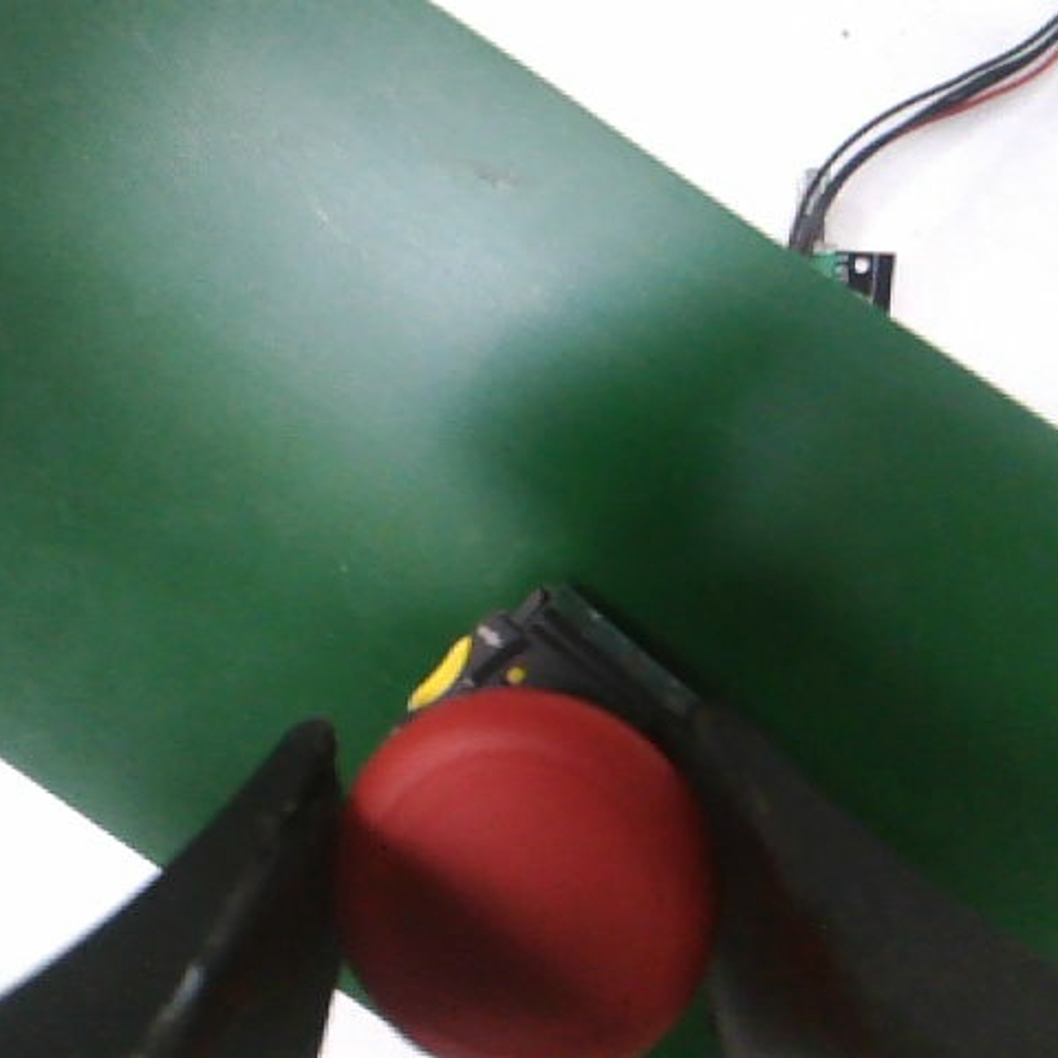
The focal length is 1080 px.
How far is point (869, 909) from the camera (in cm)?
7.6
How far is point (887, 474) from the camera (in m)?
0.176
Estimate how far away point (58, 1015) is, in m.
0.066
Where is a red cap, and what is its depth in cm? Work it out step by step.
Pixel: (525, 869)
Endpoints: (340, 870), (708, 870)
Size in pixels = 708 - 340 = 368 px
Physical size ≈ 3.3 cm
Depth = focal length · physical size / size in pixels = 1080 · 3.3 / 368 = 9.7 cm
